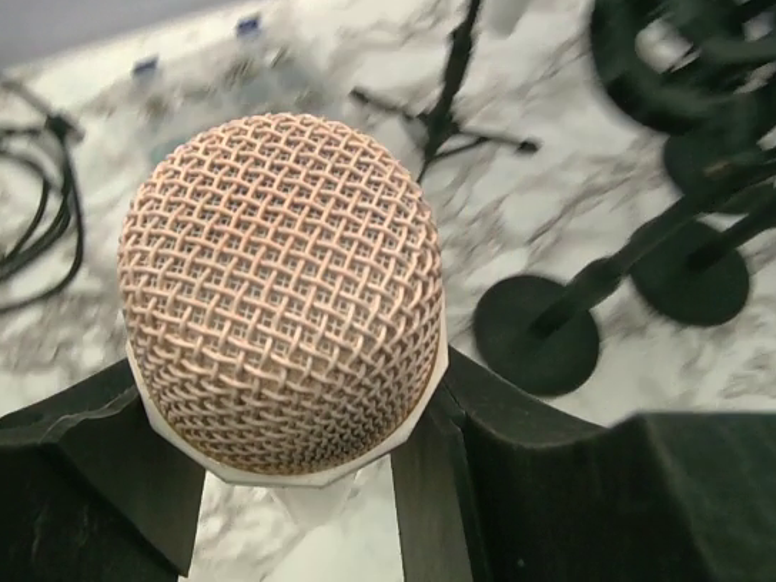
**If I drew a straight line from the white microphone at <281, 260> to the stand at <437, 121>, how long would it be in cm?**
44.3

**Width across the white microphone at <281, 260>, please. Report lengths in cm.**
5.6

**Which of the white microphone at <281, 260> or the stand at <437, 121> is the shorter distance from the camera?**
white microphone

